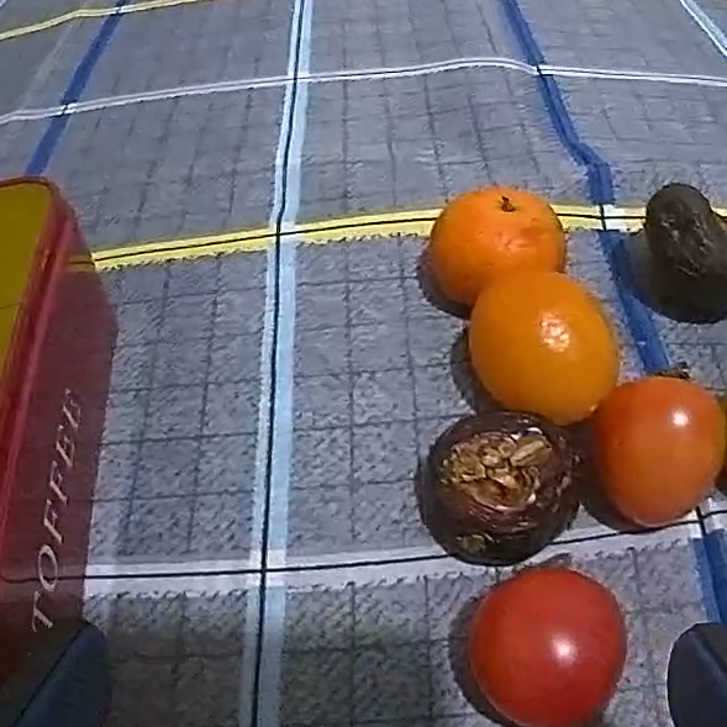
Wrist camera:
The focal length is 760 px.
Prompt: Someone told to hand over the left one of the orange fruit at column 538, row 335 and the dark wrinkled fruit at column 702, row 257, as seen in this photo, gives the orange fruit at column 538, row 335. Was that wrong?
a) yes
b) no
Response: b

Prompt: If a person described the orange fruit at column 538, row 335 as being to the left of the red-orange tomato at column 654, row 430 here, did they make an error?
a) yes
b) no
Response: b

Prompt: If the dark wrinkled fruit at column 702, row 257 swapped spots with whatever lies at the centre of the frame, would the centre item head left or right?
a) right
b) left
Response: a

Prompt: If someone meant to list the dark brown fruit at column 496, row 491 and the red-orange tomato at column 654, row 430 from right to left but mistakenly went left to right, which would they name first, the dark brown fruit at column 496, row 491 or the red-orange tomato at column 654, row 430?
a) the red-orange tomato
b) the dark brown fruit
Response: b

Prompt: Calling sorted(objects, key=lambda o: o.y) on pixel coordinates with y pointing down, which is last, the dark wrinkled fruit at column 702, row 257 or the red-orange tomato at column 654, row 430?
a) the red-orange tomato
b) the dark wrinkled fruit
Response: a

